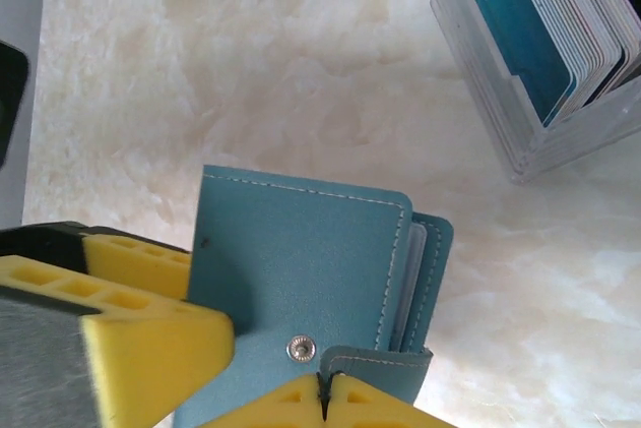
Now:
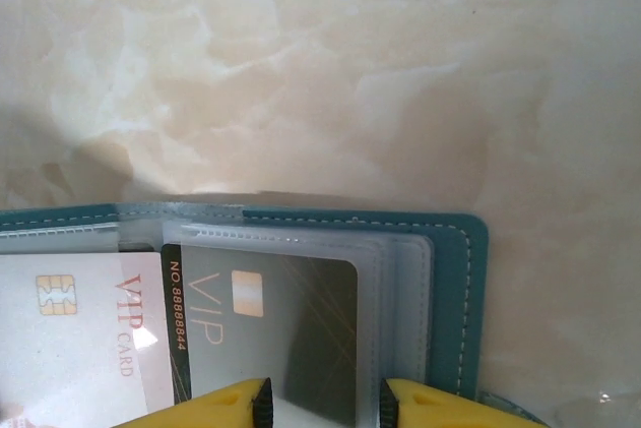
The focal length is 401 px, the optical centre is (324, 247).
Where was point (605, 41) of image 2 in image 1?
out of view
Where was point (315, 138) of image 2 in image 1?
[563, 278]
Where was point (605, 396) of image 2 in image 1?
out of view
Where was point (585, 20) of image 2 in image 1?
out of view
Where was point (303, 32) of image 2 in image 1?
[563, 221]
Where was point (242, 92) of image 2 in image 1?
[516, 245]
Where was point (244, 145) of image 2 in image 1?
[512, 274]
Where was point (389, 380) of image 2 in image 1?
on the gripper
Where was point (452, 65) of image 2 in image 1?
out of view
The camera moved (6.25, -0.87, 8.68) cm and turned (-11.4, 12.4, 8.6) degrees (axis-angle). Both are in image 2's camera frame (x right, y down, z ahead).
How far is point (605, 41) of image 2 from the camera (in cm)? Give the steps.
In image 1: out of view, so can't triangulate
Depth ≈ 7.0 cm
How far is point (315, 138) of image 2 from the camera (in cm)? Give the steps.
In image 1: (563, 278)
Lens distortion: small
With the camera's turn undone = (563, 278) rotated by (11.4, -12.4, -8.6) degrees = (456, 172)
Shift in x = 456 - 315 = 141 px
Pixels from centre = 456 - 324 = 132 px
Depth = (focal length · move right - pixels from centre · move ahead) / shift = (401 · 6.25 - 132 · 8.68) / 141 = (2506.25 - 1145.76) / 141 = 1360.49 / 141 = 9.6 cm
